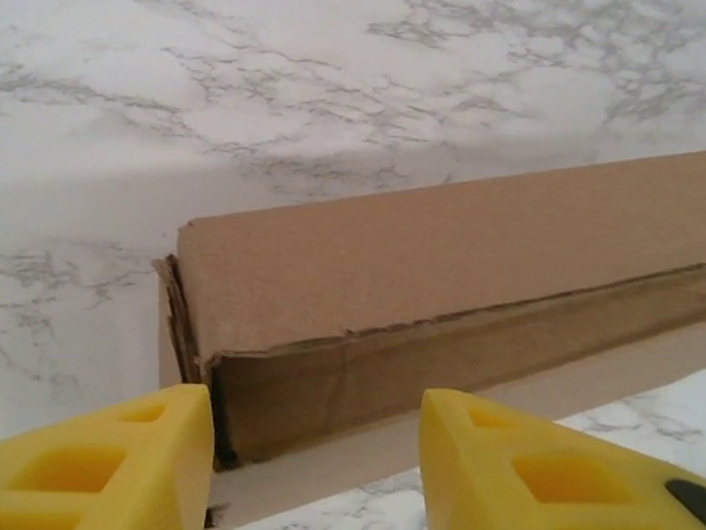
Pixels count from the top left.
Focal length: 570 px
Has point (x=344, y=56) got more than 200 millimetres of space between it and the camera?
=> yep
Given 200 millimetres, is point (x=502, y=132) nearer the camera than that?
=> nope
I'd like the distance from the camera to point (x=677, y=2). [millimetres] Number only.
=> 569
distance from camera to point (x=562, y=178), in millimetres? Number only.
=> 181
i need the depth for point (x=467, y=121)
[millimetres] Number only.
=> 411
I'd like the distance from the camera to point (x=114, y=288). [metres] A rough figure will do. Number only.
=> 0.29
